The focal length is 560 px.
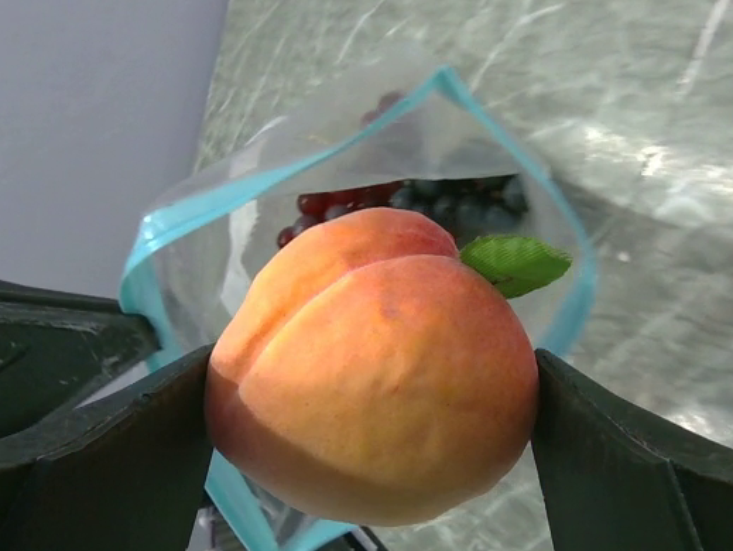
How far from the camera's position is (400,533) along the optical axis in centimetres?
38.1

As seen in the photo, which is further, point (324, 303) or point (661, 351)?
point (661, 351)

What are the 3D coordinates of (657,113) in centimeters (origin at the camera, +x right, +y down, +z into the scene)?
(14.2, -7.9, 26.6)

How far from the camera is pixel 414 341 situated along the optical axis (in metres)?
0.106

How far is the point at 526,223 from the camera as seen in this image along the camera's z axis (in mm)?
272

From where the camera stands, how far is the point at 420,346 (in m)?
0.106

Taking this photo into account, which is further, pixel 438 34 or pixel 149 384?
pixel 438 34

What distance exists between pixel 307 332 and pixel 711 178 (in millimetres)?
224

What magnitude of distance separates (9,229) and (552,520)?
64.0 centimetres

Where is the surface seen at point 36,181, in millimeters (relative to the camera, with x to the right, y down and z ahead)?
(-344, -98, 593)

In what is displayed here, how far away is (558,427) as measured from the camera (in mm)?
115

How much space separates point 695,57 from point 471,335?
0.226m

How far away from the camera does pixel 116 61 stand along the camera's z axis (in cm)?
59.7

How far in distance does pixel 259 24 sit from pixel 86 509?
1.833ft

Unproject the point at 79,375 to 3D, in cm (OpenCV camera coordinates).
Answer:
(-8.9, 3.1, 17.4)

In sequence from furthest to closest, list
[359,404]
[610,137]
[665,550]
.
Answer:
[610,137], [359,404], [665,550]

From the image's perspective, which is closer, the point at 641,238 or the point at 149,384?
the point at 149,384

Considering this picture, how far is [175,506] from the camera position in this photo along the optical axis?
116mm

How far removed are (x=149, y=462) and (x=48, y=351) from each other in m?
0.087

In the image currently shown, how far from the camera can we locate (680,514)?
2.55 inches

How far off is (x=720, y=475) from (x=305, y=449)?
0.070 meters

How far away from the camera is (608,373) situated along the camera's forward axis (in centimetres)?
27.7

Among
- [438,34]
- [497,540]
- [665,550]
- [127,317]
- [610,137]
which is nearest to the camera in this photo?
[665,550]
